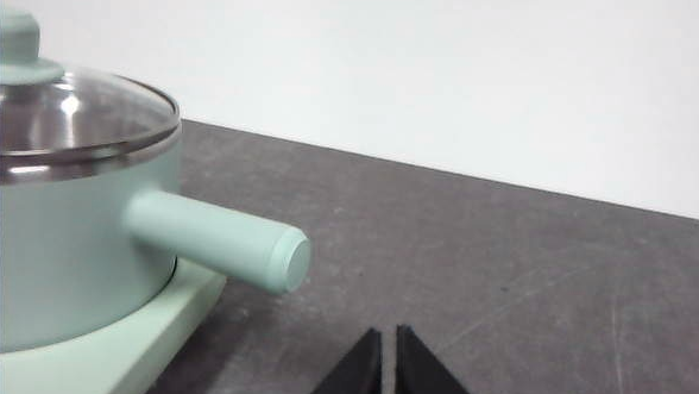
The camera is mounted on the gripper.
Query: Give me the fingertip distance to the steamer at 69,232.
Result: 0.173 metres
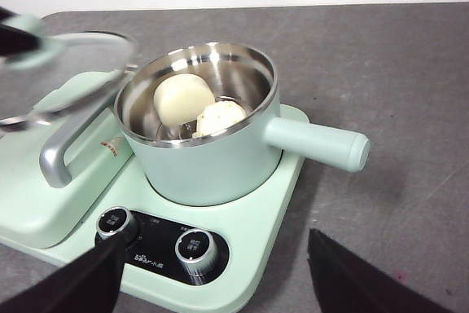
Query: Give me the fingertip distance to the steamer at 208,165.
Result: 0.188 metres
